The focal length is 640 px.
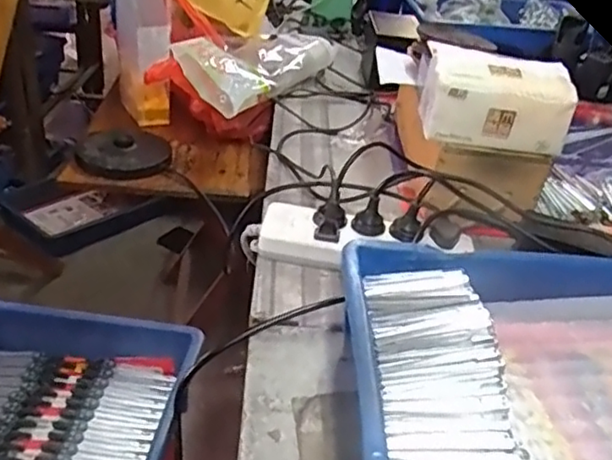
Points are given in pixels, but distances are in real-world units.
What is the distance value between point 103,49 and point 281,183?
1358mm

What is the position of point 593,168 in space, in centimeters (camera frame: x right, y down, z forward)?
(41.7, -8.9, 92.9)

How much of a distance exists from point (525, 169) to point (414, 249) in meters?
0.223

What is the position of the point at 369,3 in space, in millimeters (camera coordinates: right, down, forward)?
(131, -463, 1311)

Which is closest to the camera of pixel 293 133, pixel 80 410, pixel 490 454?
pixel 490 454

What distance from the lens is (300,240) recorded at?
2.130 feet

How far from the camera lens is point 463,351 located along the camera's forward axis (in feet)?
1.555

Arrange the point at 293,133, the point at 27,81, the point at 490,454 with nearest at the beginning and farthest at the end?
the point at 490,454 < the point at 293,133 < the point at 27,81

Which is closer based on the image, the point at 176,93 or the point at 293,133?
the point at 293,133

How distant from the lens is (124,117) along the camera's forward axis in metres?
1.146

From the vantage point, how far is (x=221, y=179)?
981 millimetres

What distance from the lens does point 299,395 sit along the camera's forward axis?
0.517m

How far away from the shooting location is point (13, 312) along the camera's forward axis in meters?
0.694

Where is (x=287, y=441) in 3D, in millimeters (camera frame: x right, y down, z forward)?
(-14, 160, 483)

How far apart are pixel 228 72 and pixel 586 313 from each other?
0.605m

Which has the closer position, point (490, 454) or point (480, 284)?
point (490, 454)

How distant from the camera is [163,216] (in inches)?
67.55

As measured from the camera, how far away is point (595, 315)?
60.5 cm

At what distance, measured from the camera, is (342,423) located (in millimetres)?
502

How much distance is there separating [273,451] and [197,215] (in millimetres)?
1313

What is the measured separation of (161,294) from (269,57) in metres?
0.743

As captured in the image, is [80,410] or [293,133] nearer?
[80,410]

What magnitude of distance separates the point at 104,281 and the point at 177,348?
914mm
